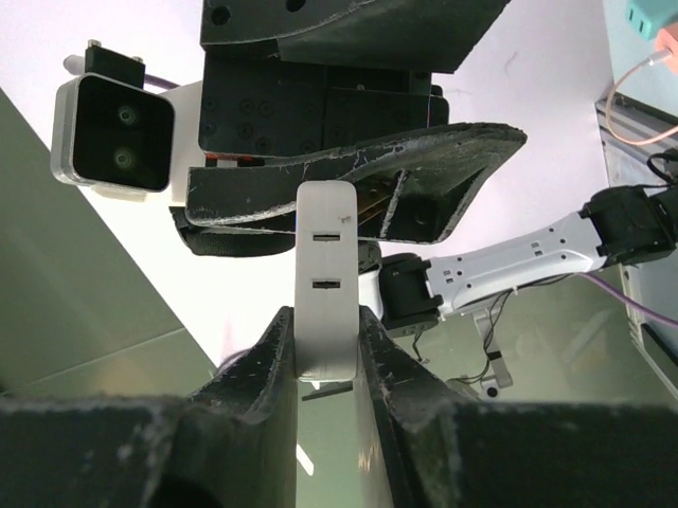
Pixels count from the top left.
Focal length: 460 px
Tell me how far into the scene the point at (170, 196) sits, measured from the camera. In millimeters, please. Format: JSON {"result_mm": 203}
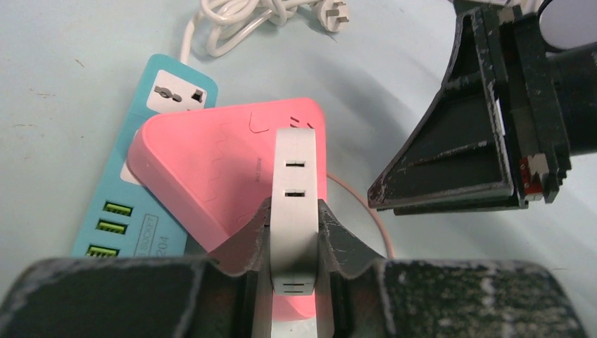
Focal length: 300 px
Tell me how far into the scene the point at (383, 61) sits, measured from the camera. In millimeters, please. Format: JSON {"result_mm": 338}
